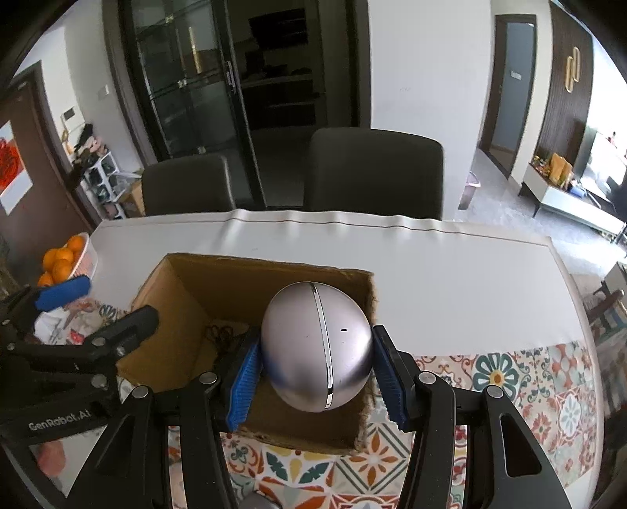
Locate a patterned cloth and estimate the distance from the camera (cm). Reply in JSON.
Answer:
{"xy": [510, 376], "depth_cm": 24.7}

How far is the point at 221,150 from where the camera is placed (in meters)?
1.37

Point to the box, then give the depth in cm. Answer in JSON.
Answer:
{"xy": [196, 282], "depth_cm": 26.0}

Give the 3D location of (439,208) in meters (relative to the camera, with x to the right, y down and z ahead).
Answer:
(0.330, -0.166, 0.578)

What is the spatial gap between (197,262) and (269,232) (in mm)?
256

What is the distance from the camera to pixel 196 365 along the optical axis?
300 millimetres

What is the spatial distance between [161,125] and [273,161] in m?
1.21

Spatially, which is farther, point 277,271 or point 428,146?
point 428,146

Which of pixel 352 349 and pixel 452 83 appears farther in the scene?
pixel 452 83

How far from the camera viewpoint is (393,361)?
0.08m

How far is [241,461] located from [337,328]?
10.53 inches

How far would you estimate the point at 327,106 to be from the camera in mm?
1178

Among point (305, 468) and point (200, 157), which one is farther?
point (200, 157)

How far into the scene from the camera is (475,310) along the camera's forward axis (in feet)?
1.07

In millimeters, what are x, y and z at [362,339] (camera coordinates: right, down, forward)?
(20, 30, 100)

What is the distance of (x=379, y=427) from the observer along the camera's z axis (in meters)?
0.24

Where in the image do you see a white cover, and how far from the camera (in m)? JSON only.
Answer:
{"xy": [431, 266], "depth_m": 0.389}

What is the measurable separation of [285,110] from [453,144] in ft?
7.91

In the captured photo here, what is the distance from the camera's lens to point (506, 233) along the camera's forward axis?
0.43 m

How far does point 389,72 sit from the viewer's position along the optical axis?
31.33 inches
